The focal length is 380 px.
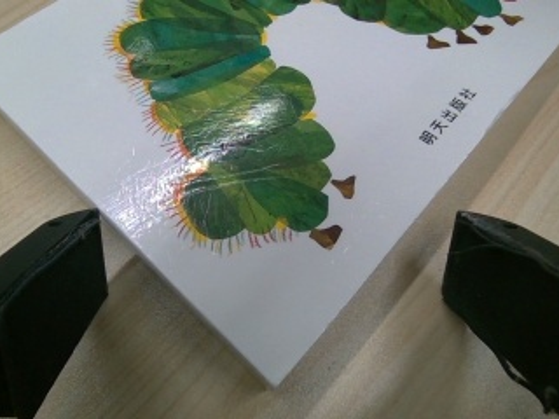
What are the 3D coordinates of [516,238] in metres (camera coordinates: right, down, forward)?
(0.045, 0.006, 0.078)

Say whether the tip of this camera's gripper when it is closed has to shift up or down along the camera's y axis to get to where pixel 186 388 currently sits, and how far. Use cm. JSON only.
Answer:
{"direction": "down", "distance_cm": 3.4}

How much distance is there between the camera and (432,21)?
0.117 metres

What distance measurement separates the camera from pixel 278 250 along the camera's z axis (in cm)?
8.1

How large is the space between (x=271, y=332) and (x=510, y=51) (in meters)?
0.105

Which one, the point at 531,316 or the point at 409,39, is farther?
the point at 409,39

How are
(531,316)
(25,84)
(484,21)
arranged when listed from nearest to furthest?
1. (531,316)
2. (25,84)
3. (484,21)

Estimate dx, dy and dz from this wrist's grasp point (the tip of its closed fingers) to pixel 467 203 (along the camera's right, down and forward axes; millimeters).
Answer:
(56, -9, 1)

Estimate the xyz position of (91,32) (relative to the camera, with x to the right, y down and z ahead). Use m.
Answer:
(-0.052, -0.050, 0.101)

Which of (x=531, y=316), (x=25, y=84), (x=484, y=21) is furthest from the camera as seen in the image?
(x=484, y=21)

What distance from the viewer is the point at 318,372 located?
0.299 ft

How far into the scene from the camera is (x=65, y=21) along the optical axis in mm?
101

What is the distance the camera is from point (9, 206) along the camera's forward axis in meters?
0.103

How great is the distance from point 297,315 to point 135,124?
2.31 inches

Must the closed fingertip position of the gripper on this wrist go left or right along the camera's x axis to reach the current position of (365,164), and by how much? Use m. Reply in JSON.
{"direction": "right", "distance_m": 0.022}

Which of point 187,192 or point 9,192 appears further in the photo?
point 9,192

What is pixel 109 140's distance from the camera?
0.288 feet

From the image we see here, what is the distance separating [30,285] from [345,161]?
0.069 metres

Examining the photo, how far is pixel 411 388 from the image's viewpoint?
0.092 m

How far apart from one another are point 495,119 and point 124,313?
0.355 ft

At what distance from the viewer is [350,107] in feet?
0.320

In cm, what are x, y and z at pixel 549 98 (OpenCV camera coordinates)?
(9.0, -3.7, 13.6)

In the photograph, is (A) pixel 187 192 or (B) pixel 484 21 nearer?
(A) pixel 187 192

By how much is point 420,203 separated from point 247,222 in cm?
4.0

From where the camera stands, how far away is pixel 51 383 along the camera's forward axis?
0.213 feet

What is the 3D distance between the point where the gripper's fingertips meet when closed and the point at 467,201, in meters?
0.057

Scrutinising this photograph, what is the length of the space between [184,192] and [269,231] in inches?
0.83
